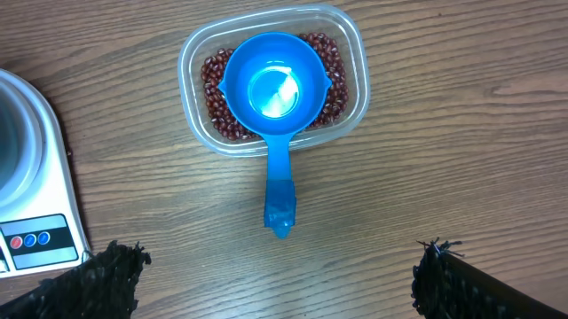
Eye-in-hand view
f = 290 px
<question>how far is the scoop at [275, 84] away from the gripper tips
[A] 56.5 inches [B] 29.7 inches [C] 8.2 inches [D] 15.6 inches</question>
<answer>[C] 8.2 inches</answer>
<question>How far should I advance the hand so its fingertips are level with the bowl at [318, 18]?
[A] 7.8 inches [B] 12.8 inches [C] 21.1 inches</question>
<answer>[A] 7.8 inches</answer>
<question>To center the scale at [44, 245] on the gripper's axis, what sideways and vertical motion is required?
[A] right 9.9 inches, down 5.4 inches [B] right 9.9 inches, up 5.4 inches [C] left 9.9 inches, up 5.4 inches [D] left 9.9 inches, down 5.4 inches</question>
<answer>[D] left 9.9 inches, down 5.4 inches</answer>
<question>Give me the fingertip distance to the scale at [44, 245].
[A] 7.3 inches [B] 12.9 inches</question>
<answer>[B] 12.9 inches</answer>
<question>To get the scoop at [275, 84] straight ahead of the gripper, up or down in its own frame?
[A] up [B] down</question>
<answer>[A] up</answer>
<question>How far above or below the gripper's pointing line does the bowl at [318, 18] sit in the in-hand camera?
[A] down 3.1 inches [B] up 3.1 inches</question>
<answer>[B] up 3.1 inches</answer>
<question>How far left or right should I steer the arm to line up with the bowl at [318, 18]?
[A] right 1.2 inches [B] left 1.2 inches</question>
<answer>[A] right 1.2 inches</answer>
